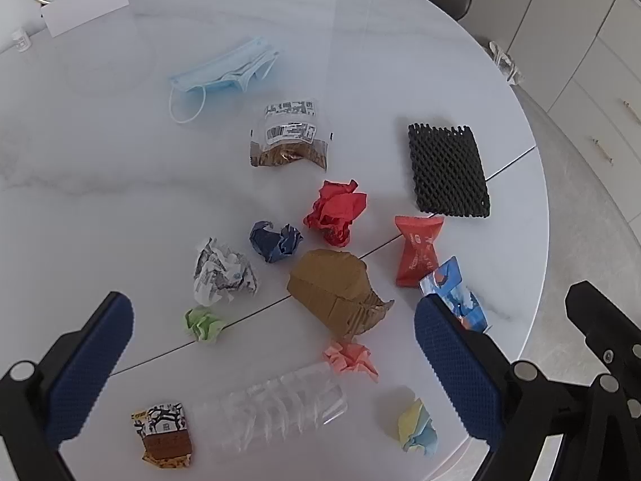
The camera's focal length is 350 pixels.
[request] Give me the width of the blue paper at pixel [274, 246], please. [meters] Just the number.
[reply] 0.046
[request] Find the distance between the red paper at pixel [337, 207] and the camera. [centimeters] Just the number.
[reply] 33.4
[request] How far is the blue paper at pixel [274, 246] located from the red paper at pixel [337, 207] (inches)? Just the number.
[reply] 2.8
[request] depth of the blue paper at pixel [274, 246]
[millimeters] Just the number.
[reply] 336
